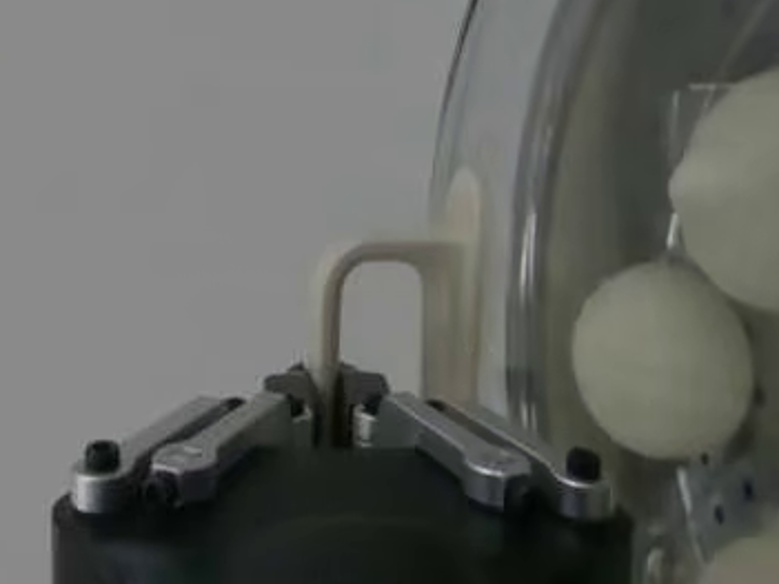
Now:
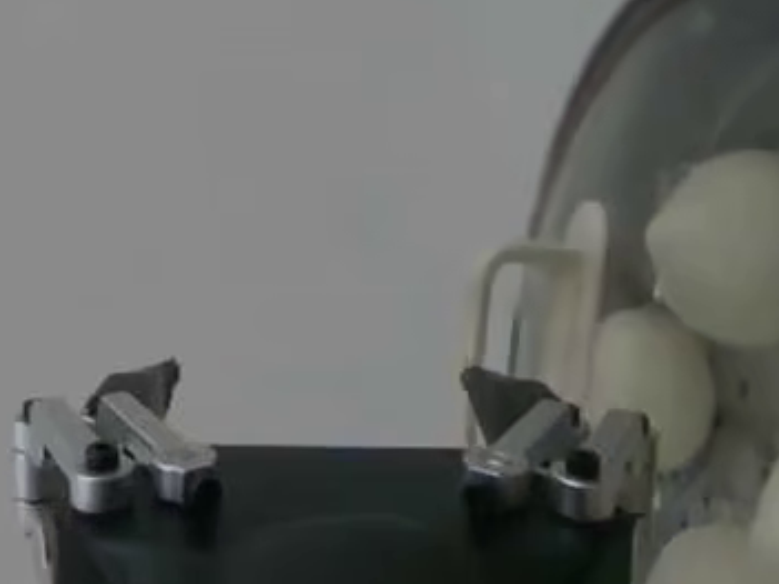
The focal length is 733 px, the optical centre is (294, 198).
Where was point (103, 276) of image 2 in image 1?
[31, 266]
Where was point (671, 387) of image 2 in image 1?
[700, 360]
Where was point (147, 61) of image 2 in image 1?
[46, 11]
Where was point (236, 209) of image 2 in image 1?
[172, 172]
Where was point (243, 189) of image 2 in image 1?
[177, 148]
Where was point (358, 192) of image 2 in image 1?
[309, 135]
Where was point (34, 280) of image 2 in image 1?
out of view
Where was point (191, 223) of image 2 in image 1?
[124, 193]
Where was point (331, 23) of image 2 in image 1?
out of view
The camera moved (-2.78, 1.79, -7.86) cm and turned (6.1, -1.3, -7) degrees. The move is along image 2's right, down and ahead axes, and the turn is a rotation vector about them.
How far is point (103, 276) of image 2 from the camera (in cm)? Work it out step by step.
Match in image 1: (31, 266)
Lens distortion: small
With the camera's turn undone = (31, 266) rotated by (-6.1, 1.3, 7) degrees = (35, 313)
Shift in x = 35 - 103 = -68 px
Pixels from centre = 35 - 294 = -259 px
Depth = (focal length * move right - pixels from centre * move ahead) / shift = (733 * (-2.78) - (-259) * (-7.86)) / (-68) = (-2037.74 - 2035.74) / (-68) = -4073.48 / (-68) = 59.9 cm
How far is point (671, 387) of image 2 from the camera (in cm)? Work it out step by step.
Match in image 1: (700, 360)
Lens distortion: small
With the camera's turn undone = (700, 360) rotated by (-6.1, 1.3, 7) degrees = (707, 499)
Shift in y = 499 - 387 = 112 px
Pixels from centre = 499 - 198 = 301 px
Depth = (focal length * move down - pixels from centre * move ahead) / shift = (733 * 1.79 - 301 * (-7.86)) / 112 = (1312.07 - (-2365.86)) / 112 = 3677.93 / 112 = 32.8 cm
